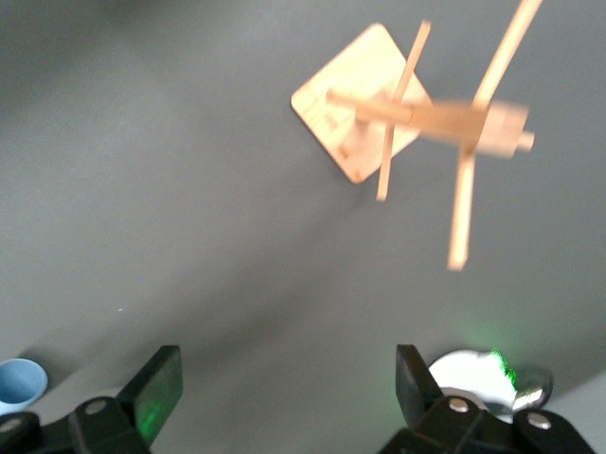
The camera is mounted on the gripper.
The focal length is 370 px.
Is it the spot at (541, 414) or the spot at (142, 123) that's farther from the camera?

The spot at (142, 123) is deeper.

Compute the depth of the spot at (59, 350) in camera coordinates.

Looks like 24in.

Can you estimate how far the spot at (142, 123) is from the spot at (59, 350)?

16in

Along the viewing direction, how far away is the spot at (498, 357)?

I'd estimate 27in.

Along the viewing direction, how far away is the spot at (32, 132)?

The depth is 20in.

